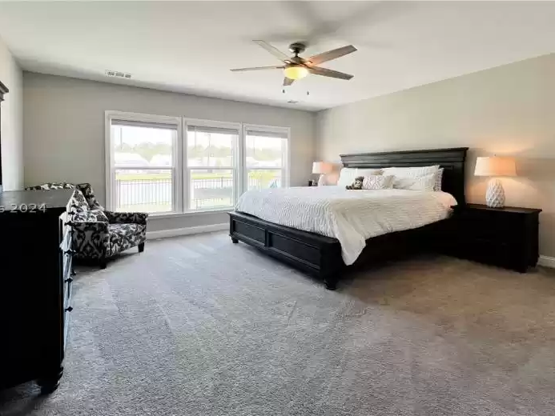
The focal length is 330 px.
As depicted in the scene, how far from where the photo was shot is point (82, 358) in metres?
2.04

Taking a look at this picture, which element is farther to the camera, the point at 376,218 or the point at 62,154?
the point at 62,154

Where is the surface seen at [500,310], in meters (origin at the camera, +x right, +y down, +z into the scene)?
(1.85, 0.85, 2.65)

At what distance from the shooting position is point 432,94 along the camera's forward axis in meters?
4.97

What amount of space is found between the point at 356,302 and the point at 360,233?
2.64 feet

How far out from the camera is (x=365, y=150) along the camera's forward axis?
619 cm

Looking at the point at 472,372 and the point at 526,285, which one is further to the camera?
the point at 526,285

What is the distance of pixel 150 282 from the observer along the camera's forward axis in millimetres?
3418

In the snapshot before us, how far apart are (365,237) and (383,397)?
1.97 metres

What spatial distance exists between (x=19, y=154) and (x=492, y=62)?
6.12m

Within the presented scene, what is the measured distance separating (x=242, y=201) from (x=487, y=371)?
3.73 meters

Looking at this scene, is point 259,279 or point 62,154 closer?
point 259,279

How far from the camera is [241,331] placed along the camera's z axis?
2359mm

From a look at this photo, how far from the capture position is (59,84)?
4.79 metres

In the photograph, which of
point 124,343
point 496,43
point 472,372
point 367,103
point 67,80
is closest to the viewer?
point 472,372

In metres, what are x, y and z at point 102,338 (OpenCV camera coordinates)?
(-1.19, 0.89, 2.30)

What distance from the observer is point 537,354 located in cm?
197

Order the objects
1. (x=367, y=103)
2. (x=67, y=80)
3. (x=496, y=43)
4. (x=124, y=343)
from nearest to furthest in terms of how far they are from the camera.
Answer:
1. (x=124, y=343)
2. (x=496, y=43)
3. (x=67, y=80)
4. (x=367, y=103)

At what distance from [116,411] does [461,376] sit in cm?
180

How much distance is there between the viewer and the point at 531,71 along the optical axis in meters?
3.85

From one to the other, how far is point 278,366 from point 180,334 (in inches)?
31.0

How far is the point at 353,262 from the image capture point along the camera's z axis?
3281mm

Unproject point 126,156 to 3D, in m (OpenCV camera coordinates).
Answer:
(-2.45, -0.84, 5.46)
